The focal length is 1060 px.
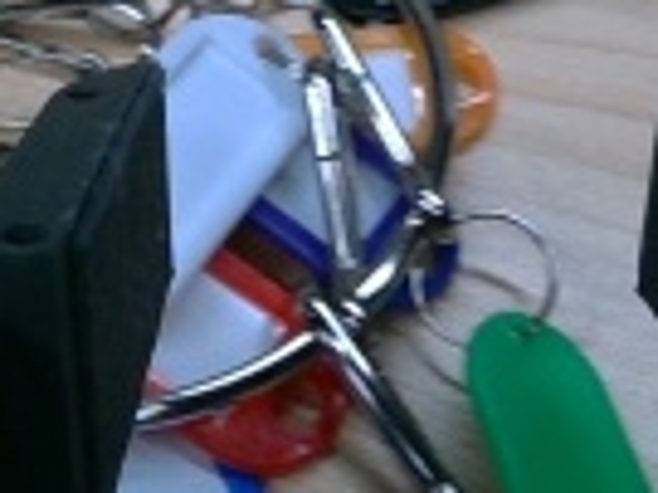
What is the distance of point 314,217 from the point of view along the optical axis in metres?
0.134

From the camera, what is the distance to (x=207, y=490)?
0.421ft

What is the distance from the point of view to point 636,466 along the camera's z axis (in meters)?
0.123

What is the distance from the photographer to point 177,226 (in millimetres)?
128

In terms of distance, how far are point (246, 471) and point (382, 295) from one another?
2.6 cm

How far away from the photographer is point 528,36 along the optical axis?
15.8cm

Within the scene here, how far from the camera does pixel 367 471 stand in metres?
0.132

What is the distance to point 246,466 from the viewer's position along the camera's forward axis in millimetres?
129

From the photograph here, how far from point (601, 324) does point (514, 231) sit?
0.055ft

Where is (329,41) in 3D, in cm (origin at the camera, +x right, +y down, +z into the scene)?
(0.0, -2.9, 14.6)

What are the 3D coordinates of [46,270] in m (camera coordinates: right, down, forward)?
(-0.018, 0.001, 0.070)

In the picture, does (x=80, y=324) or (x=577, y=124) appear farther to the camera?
(x=577, y=124)

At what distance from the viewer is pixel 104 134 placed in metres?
0.085

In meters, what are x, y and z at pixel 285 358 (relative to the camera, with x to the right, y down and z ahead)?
(-0.005, 0.012, 0.124)

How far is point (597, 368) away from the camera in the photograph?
13.5cm

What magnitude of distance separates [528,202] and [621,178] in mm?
13

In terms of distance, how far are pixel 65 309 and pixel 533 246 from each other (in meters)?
0.085
